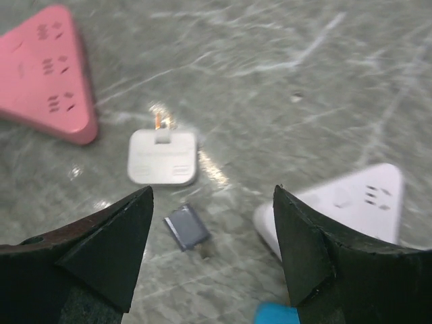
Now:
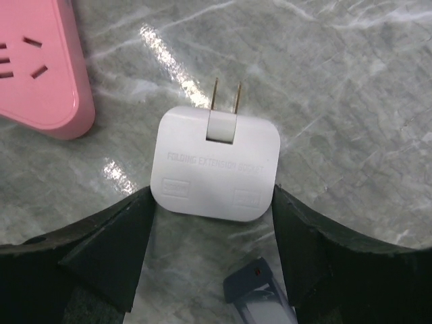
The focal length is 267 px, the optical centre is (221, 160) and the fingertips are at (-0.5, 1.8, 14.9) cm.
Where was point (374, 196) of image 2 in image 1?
[259, 165]
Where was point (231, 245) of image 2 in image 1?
[172, 199]
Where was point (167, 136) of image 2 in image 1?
[135, 144]
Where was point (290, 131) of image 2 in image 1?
[204, 132]
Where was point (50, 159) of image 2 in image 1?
[72, 157]
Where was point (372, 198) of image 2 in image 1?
[258, 166]
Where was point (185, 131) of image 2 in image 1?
[144, 141]
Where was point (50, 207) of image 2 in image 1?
[70, 183]
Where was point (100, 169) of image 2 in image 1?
[99, 160]
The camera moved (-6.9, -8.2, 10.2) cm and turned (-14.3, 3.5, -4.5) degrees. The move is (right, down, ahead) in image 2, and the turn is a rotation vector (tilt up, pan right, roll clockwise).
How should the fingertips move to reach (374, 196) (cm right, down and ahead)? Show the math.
Match in image 1: (259, 165)
Lens distortion: small
Without the rotation = (259, 165) rotated by (14.3, -3.5, 4.5) degrees = (245, 100)
Disparity in x = 245 - 374 = -129 px
Pixels from centre = 245 - 221 = 24 px
Depth = (focal length · move right - pixels from centre · move ahead) / disparity = (267 · (-6.9) - 24 · 10.2) / (-129) = (-1842.3 - 244.8) / (-129) = -2087.1 / (-129) = 16.2 cm
Right of the camera ≈ 9.5 cm
Down from the camera ≈ 2.2 cm
Offset = (right, down, depth) - fingertips = (9.5, 2.2, 16.2) - (-0.5, 1.8, 14.9) = (10.0, 0.4, 1.3) cm
Between the fingers? no
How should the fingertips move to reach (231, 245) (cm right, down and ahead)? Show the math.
Match in image 1: (172, 199)
Lens distortion: small
Without the rotation = (172, 199) rotated by (14.3, -3.5, 4.5) degrees = (155, 127)
Disparity in y = 127 - 245 = -118 px
Pixels from centre = 127 - 160 = -33 px
Depth = (focal length · move down - pixels from centre · move ahead) / disparity = (267 · (-8.2) - (-33) · 10.2) / (-118) = (-2189.4 - (-336.6)) / (-118) = -1852.8 / (-118) = 15.7 cm
Right of the camera = (x - centre x) · depth / focal length = (231 - 221) · 15.7 / 267 = 0.6 cm
Down from the camera = (y - centre y) · depth / focal length = (245 - 160) · 15.7 / 267 = 5.0 cm
Offset = (right, down, depth) - fingertips = (0.6, 5.0, 15.7) - (-0.5, 1.8, 14.9) = (1.1, 3.2, 0.8) cm
Between the fingers? no
